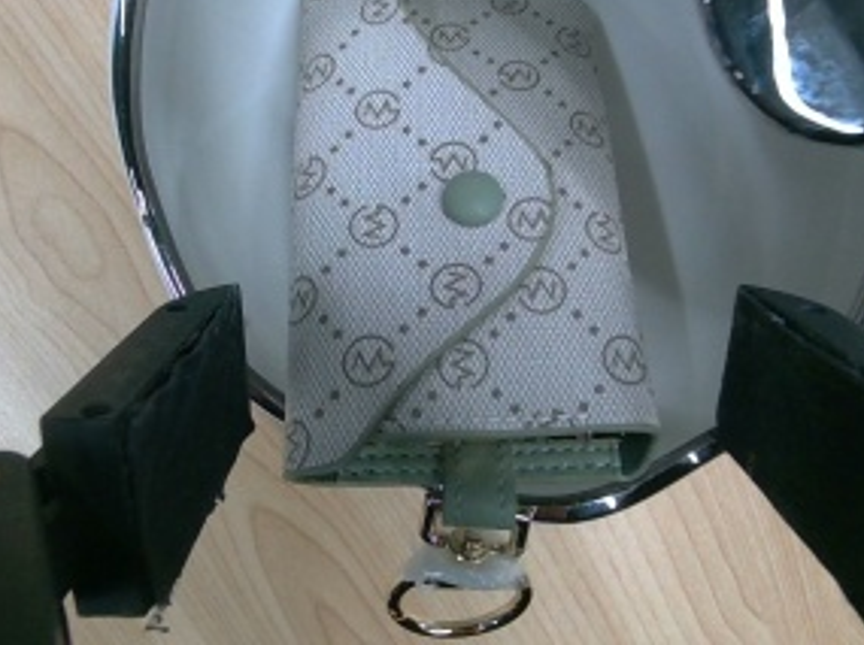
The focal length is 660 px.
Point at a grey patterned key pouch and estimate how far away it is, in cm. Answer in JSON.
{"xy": [471, 222], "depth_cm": 9.4}
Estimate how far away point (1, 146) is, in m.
0.168
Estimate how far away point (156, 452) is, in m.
0.067
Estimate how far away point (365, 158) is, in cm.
9.9
